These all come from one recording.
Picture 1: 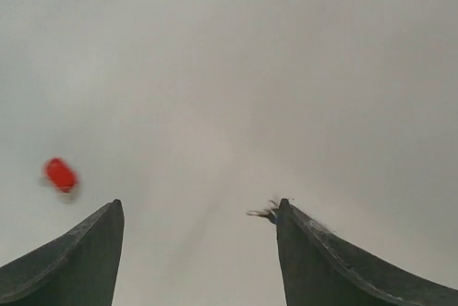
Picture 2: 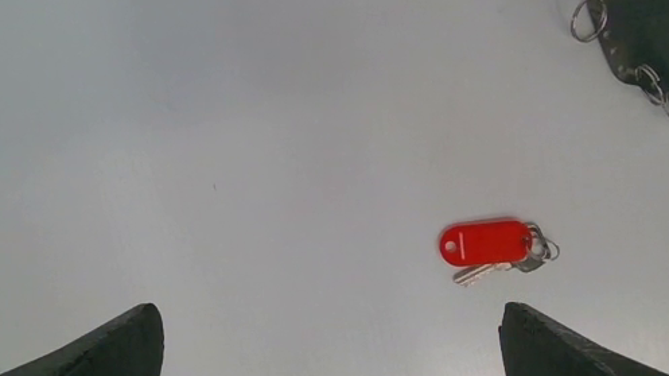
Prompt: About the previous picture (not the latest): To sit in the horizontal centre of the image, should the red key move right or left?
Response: Right

